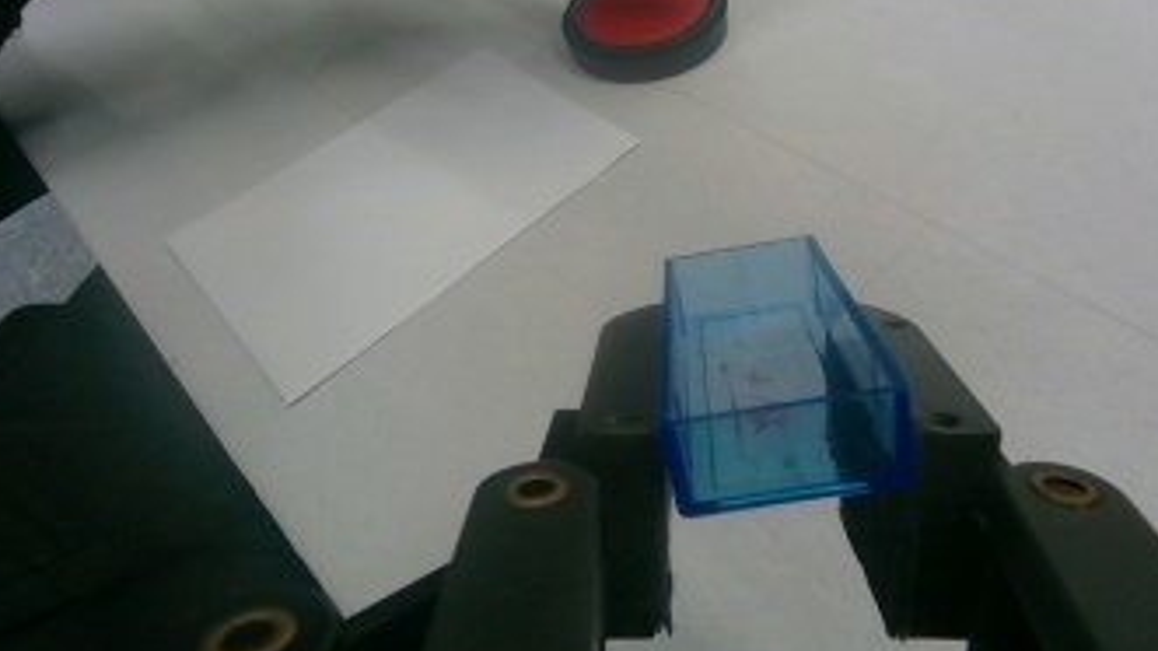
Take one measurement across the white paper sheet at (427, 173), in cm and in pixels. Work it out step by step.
True span ≈ 14.6 cm
Edge pixels: (230, 321), (544, 86)
Apparent span = √((544 - 230)² + (321 - 86)²) = 392 px
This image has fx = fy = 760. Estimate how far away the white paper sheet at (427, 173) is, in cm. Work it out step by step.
Distance from the camera = focal length · true span / apparent span = 760 · 14.6 / 392 = 28.3 cm
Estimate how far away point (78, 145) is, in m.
0.326
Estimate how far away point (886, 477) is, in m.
0.075
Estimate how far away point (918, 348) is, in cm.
9.1
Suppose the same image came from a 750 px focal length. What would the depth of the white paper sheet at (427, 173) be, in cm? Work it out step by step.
Distance from the camera = focal length · true span / apparent span = 750 · 14.6 / 392 = 27.9 cm
